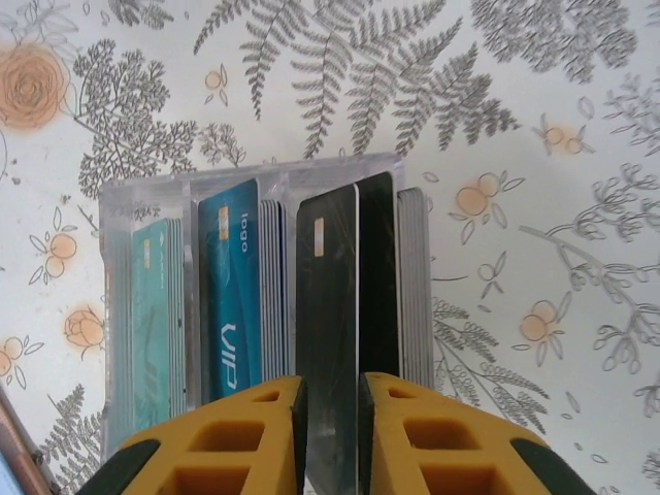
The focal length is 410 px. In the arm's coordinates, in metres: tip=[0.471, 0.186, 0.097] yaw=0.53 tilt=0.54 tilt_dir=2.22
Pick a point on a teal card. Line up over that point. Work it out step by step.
Teal card: at (155, 309)
Spot straight below the gripper: (333, 394)
Gap right in the picture ≈ -0.065 m
Gap up in the picture ≈ 0.016 m
Picture right, in the arm's axes = (cos(yaw), sin(yaw)) = (cos(0.53), sin(0.53)) = (0.863, 0.506)
Picture up, in the arm's axes = (-sin(yaw), cos(yaw)) = (-0.506, 0.863)
Move = gap right × picture right + gap up × picture up = -0.065 × (0.863, 0.506) + 0.016 × (-0.506, 0.863) = (-0.064, -0.019) m
Goal = tip + move = (0.471, 0.186) + (-0.064, -0.019) = (0.407, 0.167) m
Length of the move = √((-0.064)² + (-0.019)²) = 0.067 m
Lined up to begin with (within 0.02 m)? 0.067 ≥ 0.02, so no
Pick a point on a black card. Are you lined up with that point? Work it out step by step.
Black card: at (328, 289)
Spot straight below the gripper: (333, 394)
Gap right in the picture ≈ -0.002 m
Gap up in the picture ≈ 0.024 m
Picture right, in the arm's axes = (cos(yaw), sin(yaw)) = (cos(0.53), sin(0.53)) = (0.863, 0.506)
Picture up, in the arm's axes = (-sin(yaw), cos(yaw)) = (-0.506, 0.863)
Move = gap right × picture right + gap up × picture up = -0.002 × (0.863, 0.506) + 0.024 × (-0.506, 0.863) = (-0.014, 0.020) m
Goal = tip + move = (0.471, 0.186) + (-0.014, 0.020) = (0.457, 0.206) m
Length of the move = √((-0.014)² + 0.020²) = 0.024 m
Lined up (within 0.02 m)? 0.024 ≥ 0.02, so no
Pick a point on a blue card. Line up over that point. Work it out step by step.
Blue card: at (232, 289)
Spot straight below the gripper: (333, 394)
Gap right in the picture ≈ -0.034 m
Gap up in the picture ≈ 0.023 m
Picture right, in the arm's axes = (cos(yaw), sin(yaw)) = (cos(0.53), sin(0.53)) = (0.863, 0.506)
Picture up, in the arm's axes = (-sin(yaw), cos(yaw)) = (-0.506, 0.863)
Move = gap right × picture right + gap up × picture up = -0.034 × (0.863, 0.506) + 0.023 × (-0.506, 0.863) = (-0.041, 0.003) m
Goal = tip + move = (0.471, 0.186) + (-0.041, 0.003) = (0.430, 0.189) m
Length of the move = √((-0.041)² + 0.003²) = 0.041 m
Lined up to begin with (within 0.02 m)? 0.041 ≥ 0.02, so no
